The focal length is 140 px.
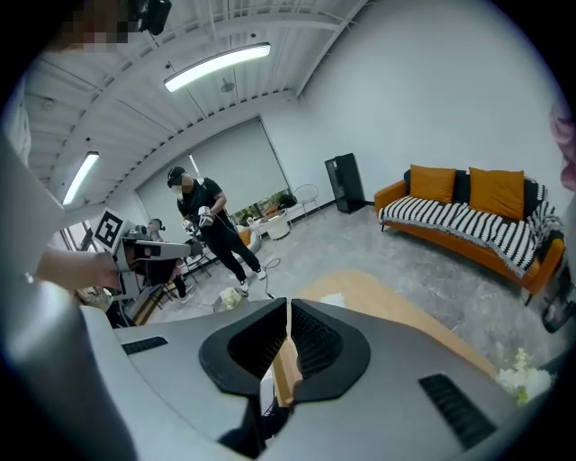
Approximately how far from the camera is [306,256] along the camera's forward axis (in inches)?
71.30

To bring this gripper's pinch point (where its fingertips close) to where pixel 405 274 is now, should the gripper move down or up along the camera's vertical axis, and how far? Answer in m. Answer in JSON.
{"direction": "down", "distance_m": 0.300}

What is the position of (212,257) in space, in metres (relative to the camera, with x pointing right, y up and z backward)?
(-1.769, -0.562, -2.929)

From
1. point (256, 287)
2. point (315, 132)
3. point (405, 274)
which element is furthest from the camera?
point (315, 132)

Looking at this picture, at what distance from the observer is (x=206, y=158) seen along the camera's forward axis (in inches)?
97.23

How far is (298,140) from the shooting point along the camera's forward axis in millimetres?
2639

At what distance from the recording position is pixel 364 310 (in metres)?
0.484

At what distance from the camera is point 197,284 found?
2280mm

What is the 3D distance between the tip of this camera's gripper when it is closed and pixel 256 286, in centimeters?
169.6

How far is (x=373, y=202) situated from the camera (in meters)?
2.226

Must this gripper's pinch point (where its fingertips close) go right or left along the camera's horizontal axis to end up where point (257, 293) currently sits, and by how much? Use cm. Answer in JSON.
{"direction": "left", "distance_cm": 35.3}

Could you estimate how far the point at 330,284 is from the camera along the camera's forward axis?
0.687 m

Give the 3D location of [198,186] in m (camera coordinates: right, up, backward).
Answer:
(-0.937, 0.483, -1.229)

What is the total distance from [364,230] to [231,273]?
86.97 inches

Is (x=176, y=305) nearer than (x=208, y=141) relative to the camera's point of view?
Yes

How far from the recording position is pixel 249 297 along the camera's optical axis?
1491mm

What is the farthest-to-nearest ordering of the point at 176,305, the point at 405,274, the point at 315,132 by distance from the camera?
the point at 315,132, the point at 176,305, the point at 405,274

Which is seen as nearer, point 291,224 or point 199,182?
point 199,182

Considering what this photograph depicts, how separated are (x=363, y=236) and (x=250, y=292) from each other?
1609mm

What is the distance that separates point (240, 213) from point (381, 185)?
9.449ft

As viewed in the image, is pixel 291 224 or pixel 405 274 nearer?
pixel 405 274

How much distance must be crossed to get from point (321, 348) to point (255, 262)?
1719 mm

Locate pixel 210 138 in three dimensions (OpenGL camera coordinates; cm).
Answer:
(-167.5, 203.6, -233.2)

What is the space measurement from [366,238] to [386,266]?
55.7cm

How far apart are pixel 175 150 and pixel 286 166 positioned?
2438mm

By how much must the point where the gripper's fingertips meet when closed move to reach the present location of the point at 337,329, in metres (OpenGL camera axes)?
(0.035, -0.002, 0.040)

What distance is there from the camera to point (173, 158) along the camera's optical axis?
7.316ft
